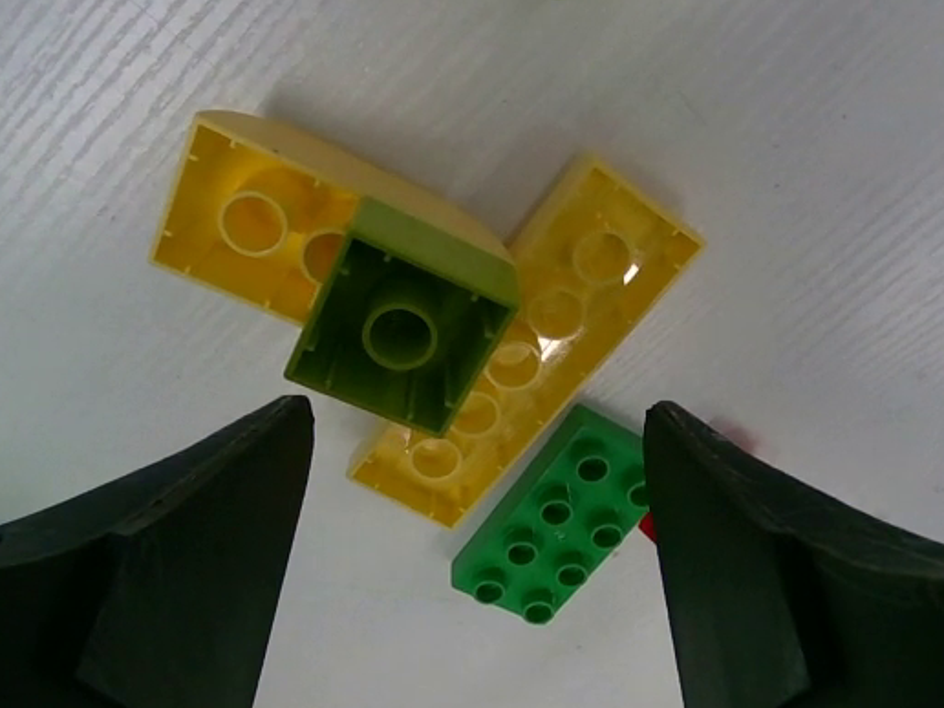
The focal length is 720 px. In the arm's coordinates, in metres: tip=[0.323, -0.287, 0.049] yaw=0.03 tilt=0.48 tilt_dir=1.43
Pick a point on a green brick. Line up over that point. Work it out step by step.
Green brick: at (573, 505)
Going straight down, the gripper lands at: (469, 377)
Gap right in the picture ≈ 0.027 m
Gap up in the picture ≈ -0.040 m
Picture right, in the arm's axes = (cos(yaw), sin(yaw)) = (cos(0.03), sin(0.03)) = (1.000, 0.030)
Picture up, in the arm's axes = (-sin(yaw), cos(yaw)) = (-0.030, 1.000)
Move = gap right × picture right + gap up × picture up = 0.027 × (1.000, 0.030) + (-0.040) × (-0.030, 1.000) = (0.028, -0.039) m
Target = tip + move = (0.323, -0.287) + (0.028, -0.039) = (0.351, -0.326) m
Distance to move = √(0.028² + (-0.039)²) = 0.048 m
Lined up already (within 0.02 m)? 0.048 ≥ 0.02, so no
